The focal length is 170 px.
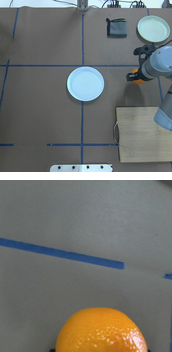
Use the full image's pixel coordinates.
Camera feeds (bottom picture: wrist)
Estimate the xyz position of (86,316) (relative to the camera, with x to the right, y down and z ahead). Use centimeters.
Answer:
(0.1, 4.6, 15.0)

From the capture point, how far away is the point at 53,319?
0.616 ft

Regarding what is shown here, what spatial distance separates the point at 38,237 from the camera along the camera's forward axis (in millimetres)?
204

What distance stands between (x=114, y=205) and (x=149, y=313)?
14.6 cm

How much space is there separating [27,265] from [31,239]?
3.3 cm

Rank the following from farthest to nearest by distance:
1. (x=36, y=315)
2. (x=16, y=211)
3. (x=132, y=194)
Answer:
1. (x=132, y=194)
2. (x=16, y=211)
3. (x=36, y=315)

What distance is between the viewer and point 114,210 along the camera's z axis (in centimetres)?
22.1

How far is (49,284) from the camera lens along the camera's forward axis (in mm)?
195

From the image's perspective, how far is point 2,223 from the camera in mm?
203

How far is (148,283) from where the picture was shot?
20.8 cm

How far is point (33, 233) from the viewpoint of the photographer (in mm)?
204

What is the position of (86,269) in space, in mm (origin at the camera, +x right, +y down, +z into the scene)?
(1, 4, 203)

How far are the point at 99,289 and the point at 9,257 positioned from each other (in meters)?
0.12

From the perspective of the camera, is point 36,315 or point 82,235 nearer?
point 36,315

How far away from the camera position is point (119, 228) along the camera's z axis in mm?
217

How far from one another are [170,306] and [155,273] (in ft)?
0.14

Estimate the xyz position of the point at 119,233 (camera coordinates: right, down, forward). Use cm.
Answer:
(4.4, -4.2, 21.6)

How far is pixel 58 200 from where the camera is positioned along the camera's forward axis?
0.21 metres

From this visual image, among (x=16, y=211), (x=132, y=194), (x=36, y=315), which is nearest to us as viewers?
(x=36, y=315)

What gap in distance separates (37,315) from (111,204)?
0.17 m

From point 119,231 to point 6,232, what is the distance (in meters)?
0.14

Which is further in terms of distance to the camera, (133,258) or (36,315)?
(133,258)
